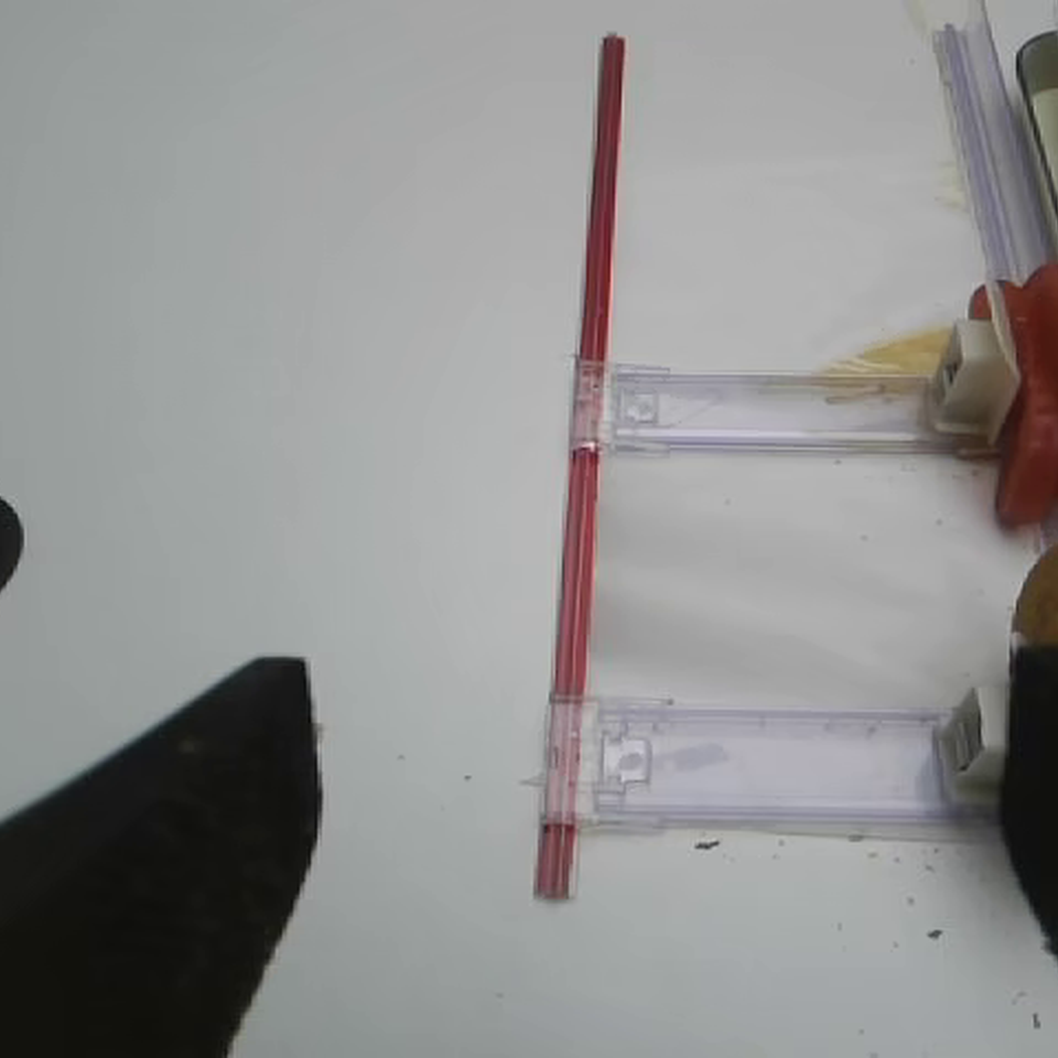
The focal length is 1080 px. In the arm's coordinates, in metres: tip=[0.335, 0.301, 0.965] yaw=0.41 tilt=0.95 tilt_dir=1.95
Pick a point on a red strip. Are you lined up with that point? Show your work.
Red strip: pixel (580, 508)
Where the gripper would land if lowered straight down: (625, 1001)
Gap right in the image ≈ -0.016 m
Gap up in the image ≈ 0.155 m
Image right, in the arm's axes = (cos(yaw), sin(yaw)) = (cos(0.41), sin(0.41)) = (0.917, 0.399)
Image up, in the arm's axes = (-sin(yaw), cos(yaw)) = (-0.399, 0.917)
Move = gap right * image right + gap up * image up = -0.016 * (0.917, 0.399) + 0.155 * (-0.399, 0.917) = (-0.077, 0.136) m
Target = tip + move = (0.335, 0.301) + (-0.077, 0.136) = (0.258, 0.437) m
Length of the move = sqrt((-0.077)^2 + 0.136^2) = 0.156 m
Lined up (within 0.02 m)? 0.156 >= 0.02, so no
